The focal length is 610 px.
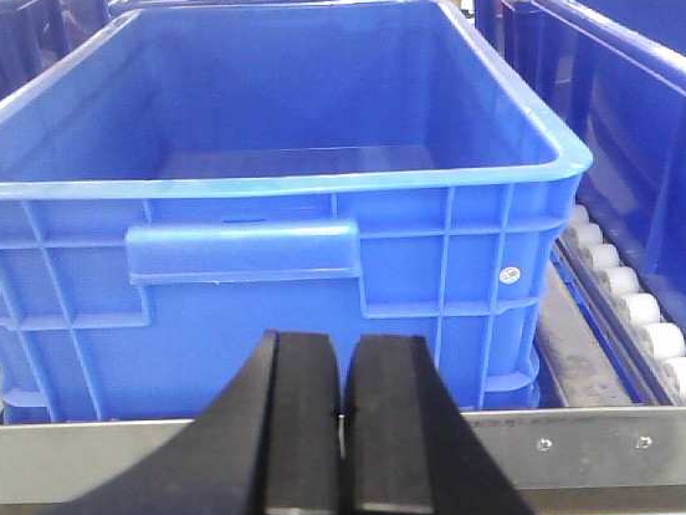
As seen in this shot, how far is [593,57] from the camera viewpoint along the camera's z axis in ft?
1.709

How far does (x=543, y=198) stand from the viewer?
10.93 inches

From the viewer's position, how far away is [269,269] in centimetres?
28.1

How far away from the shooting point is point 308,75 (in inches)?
25.26

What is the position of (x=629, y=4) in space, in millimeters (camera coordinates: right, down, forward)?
(301, -267, 653)

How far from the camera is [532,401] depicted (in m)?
0.357

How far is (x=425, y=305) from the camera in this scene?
31.2 cm

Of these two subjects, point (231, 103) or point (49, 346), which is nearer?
point (49, 346)

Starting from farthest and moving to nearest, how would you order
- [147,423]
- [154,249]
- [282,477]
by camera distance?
[147,423] → [154,249] → [282,477]

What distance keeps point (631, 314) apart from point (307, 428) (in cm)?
42.5

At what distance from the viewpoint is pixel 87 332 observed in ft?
1.025

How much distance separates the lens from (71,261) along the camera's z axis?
0.288 m

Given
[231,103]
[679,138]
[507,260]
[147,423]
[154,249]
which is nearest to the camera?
[154,249]

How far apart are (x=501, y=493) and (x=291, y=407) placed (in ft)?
0.110

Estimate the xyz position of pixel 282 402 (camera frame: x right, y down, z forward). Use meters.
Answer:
(-0.010, 0.023, 0.098)

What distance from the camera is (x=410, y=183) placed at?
0.269m

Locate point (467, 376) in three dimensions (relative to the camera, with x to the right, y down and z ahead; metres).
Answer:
(0.068, 0.065, 0.339)

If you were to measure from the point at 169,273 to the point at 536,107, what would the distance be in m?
0.217

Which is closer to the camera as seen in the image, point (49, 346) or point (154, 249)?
point (154, 249)

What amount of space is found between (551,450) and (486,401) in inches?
1.74

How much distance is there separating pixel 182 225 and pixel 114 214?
0.098 ft

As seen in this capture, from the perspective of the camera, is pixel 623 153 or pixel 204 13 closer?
pixel 623 153

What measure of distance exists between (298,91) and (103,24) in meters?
0.532
